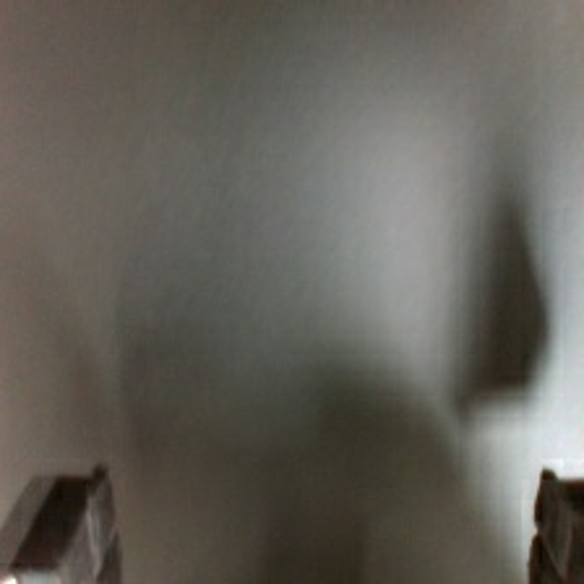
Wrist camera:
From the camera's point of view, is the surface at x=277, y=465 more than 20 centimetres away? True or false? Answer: false
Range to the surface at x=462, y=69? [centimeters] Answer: about 7.0 centimetres
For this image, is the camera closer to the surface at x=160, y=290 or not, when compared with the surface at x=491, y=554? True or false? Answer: true
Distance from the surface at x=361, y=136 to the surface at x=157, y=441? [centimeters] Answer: about 5.8 centimetres
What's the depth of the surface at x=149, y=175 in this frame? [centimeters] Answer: about 7.4 centimetres
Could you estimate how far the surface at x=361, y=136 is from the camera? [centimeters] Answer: about 7.3 centimetres
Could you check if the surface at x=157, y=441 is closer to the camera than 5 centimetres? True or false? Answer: false
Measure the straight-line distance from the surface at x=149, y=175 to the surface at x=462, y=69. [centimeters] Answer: about 5.5 centimetres
